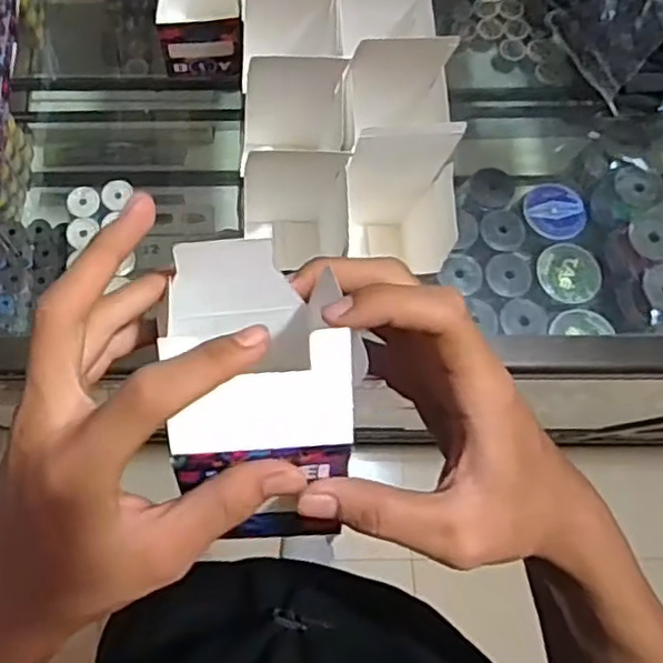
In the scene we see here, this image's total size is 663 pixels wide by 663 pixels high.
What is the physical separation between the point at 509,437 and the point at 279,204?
13.63 inches

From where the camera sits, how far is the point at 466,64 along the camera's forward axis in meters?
1.317

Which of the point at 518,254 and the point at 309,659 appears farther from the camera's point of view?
the point at 518,254

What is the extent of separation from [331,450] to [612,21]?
1.732 feet

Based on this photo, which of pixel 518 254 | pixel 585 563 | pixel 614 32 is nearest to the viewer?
pixel 585 563

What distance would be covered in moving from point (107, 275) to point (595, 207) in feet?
2.447

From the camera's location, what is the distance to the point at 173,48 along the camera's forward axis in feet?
1.850

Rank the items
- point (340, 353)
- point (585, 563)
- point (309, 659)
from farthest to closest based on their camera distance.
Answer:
point (309, 659) > point (585, 563) > point (340, 353)

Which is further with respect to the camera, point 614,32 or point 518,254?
point 518,254

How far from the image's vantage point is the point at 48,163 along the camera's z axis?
114.6 cm

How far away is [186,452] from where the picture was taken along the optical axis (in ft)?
0.865

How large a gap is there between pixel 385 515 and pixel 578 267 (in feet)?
2.115

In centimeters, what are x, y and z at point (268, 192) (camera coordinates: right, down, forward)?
(-5.8, -12.2, 58.3)

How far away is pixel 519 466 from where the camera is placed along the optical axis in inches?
11.78

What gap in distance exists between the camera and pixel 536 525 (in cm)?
30.8

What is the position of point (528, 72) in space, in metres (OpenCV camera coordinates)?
(0.347, -0.481, 1.294)

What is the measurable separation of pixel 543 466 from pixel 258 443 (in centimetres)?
12.1

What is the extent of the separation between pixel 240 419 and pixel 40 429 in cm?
7.4

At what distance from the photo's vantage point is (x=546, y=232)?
33.94 inches

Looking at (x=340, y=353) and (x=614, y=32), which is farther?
(x=614, y=32)

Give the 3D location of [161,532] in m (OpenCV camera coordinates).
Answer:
(-0.066, 0.075, 0.261)

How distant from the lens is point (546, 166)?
124.8cm

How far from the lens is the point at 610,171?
0.834 metres
